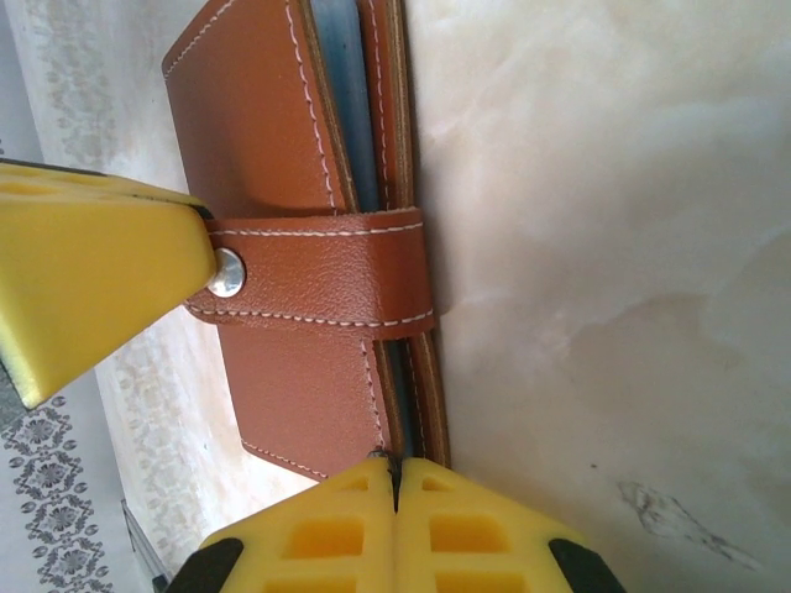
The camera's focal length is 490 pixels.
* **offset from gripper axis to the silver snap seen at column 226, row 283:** Left: 1.4 inches, up: 1.3 inches.
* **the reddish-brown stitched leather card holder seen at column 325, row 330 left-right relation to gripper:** Left.
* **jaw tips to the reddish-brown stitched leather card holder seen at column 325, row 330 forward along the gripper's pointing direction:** 0.4 inches.
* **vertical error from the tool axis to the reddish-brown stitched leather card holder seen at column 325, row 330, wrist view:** Up: 1.1 inches.
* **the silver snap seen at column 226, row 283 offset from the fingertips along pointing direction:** 0.9 inches.
